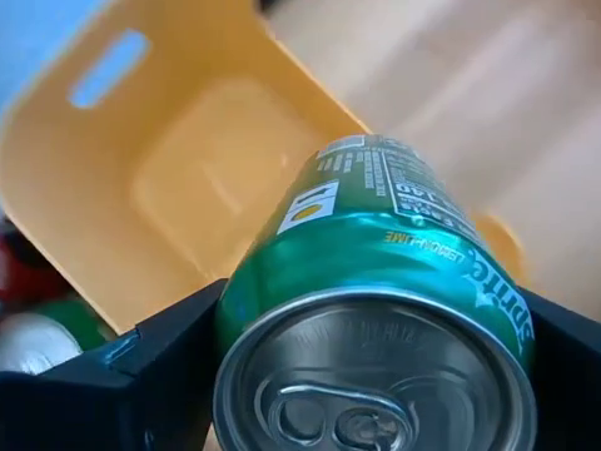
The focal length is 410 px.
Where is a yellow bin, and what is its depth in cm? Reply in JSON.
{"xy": [145, 168], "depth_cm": 33.3}
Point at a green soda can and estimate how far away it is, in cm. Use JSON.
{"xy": [376, 330], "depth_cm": 6.4}
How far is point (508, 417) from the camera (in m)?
0.067
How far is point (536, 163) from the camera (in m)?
0.319
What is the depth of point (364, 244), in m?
0.068
